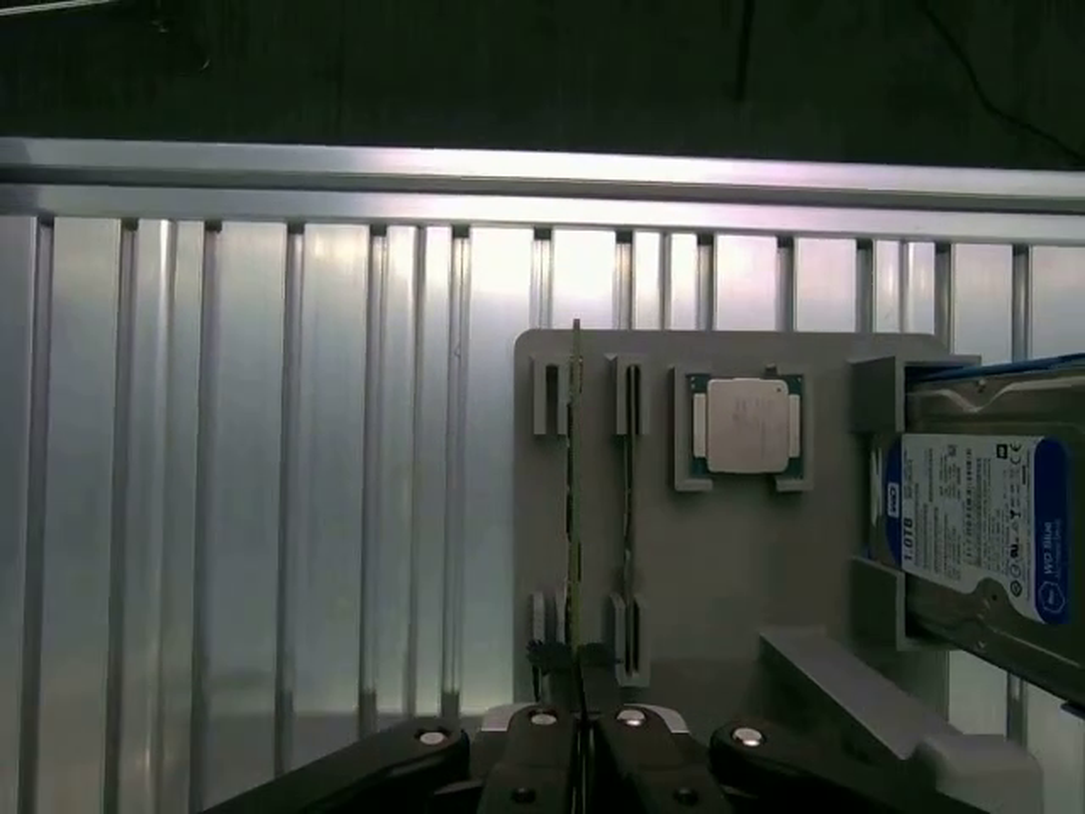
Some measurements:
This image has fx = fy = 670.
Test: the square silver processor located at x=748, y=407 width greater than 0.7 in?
yes
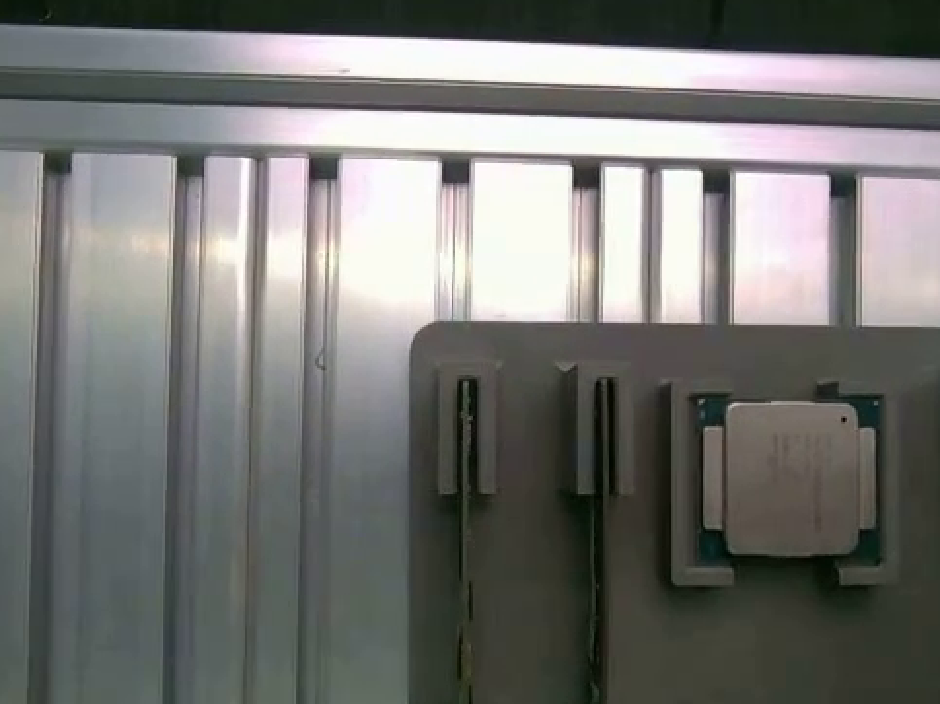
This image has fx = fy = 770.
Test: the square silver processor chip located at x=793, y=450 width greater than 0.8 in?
yes
